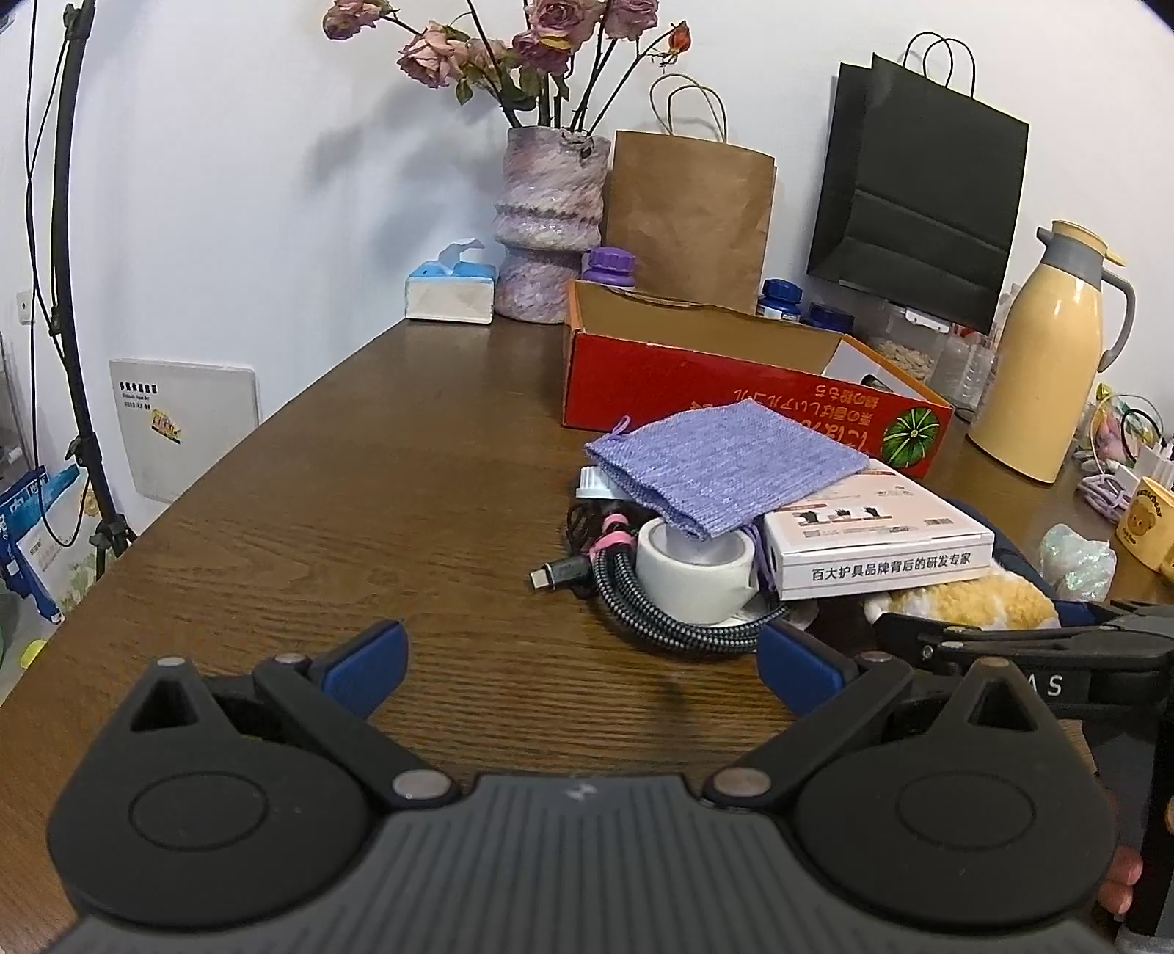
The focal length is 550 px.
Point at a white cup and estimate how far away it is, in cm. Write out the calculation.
Pixel: (694, 569)
Opposite edges: (635, 566), (757, 582)
Size in pixels = sqrt((757 - 635)^2 + (582 - 566)^2) = 123 px
Real size ≈ 5.1 cm
Depth = focal length * real size / size in pixels = 550 * 5.1 / 123 = 22.8 cm
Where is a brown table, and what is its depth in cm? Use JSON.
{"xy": [412, 514], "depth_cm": 27.4}
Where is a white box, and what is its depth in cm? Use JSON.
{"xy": [874, 544], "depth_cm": 18.9}
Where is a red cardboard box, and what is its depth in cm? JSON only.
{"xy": [734, 382], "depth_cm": 36.9}
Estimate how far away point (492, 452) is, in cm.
34.6
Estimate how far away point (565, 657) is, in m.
0.208
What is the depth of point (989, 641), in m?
0.139
